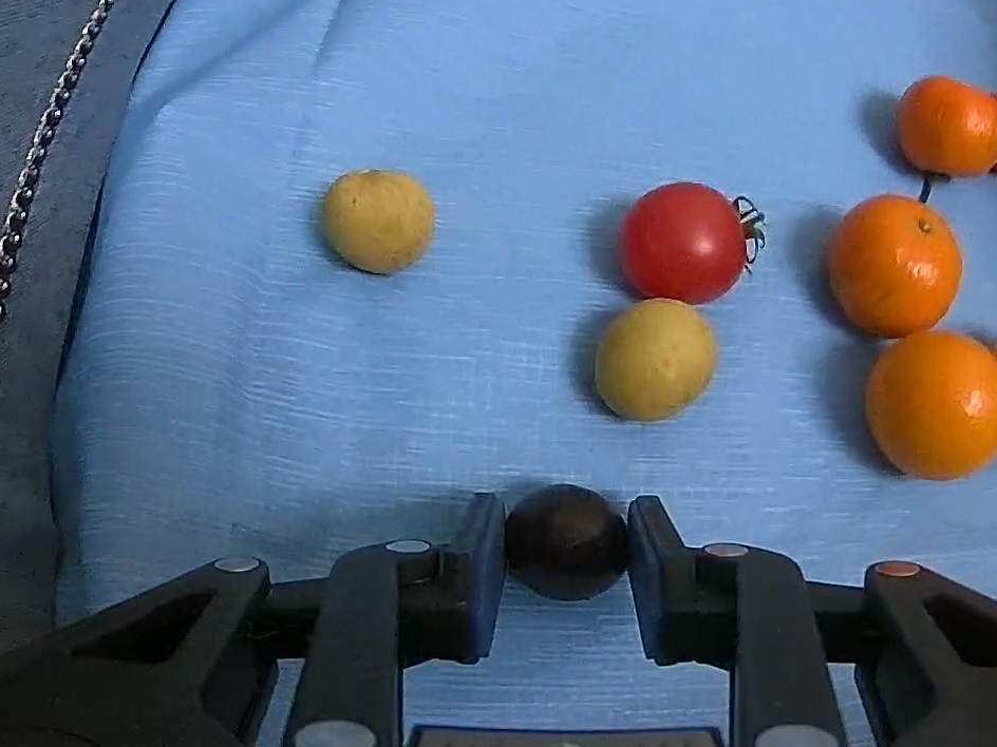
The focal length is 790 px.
Query: For a two-finger grasp, how wide is the yellow-green fruit at [654, 364]? In centimetres, please. Digits only.
Result: 3.0
Query: Checking: how far is the orange fruit at [936, 398] from my camera right now? In centimetres, please. Digits only.
Result: 17.5
